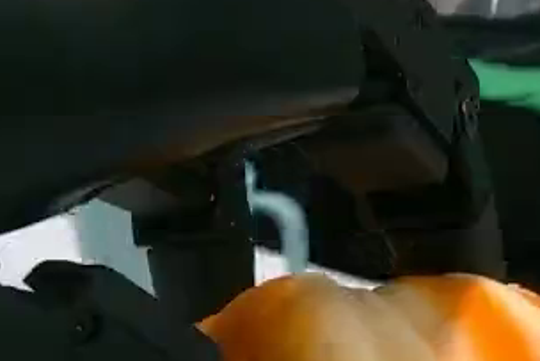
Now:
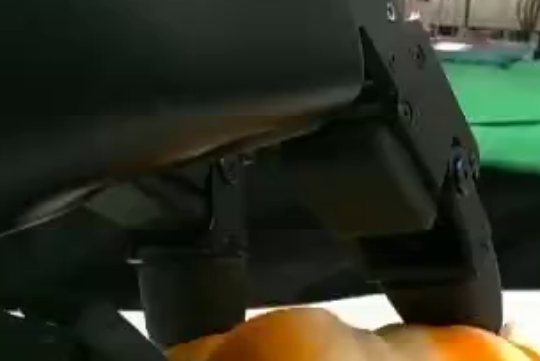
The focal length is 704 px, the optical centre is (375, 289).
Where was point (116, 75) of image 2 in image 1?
on the gripper
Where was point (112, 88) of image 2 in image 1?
on the gripper
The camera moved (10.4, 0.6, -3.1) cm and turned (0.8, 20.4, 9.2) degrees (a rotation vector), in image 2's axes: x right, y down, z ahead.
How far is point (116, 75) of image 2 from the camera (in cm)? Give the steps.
Match in image 1: it moves with the camera, so can't triangulate
Estimated depth ~ 6.4 cm
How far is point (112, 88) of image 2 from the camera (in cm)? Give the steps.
Match in image 1: it moves with the camera, so can't triangulate
Estimated depth ~ 6.4 cm
